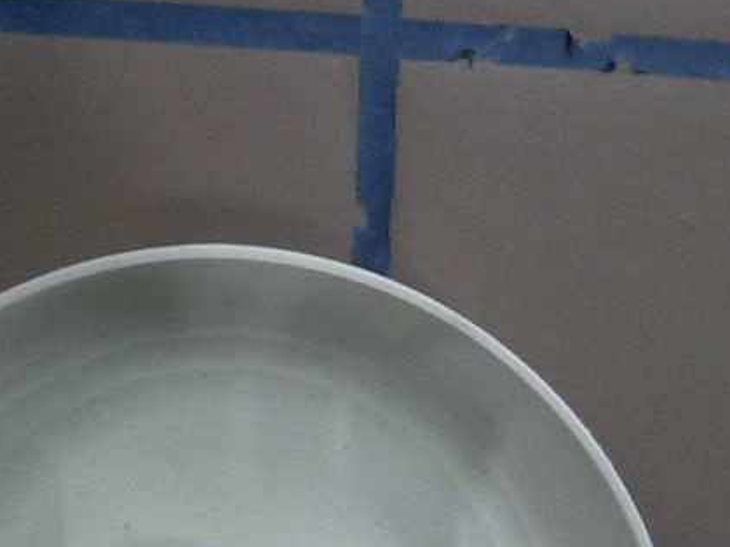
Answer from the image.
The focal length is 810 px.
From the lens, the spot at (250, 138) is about 0.220 metres away.
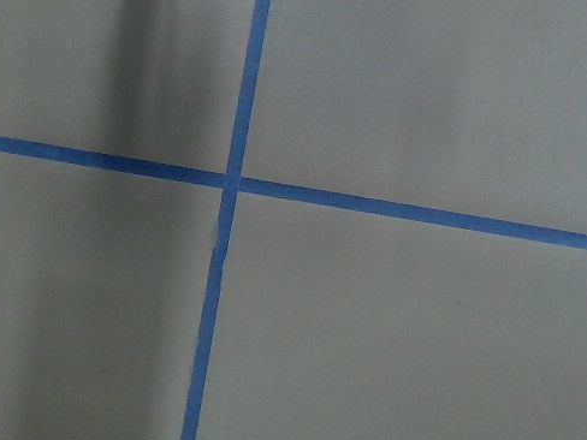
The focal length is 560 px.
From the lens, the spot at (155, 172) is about 0.368 metres away.
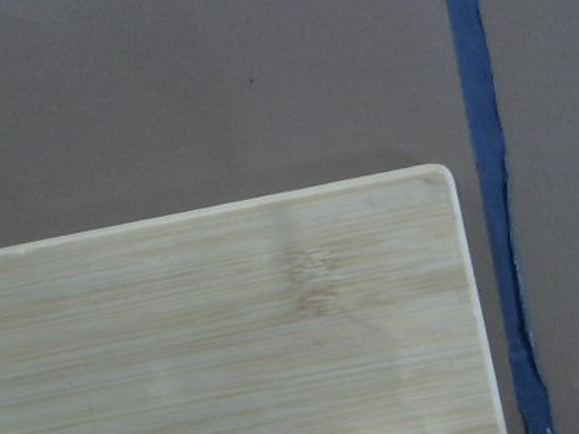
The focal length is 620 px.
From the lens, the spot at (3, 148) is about 0.181 metres away.
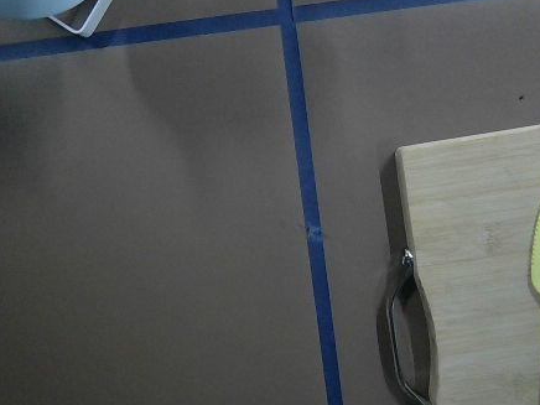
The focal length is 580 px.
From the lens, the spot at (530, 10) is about 0.334 metres away.
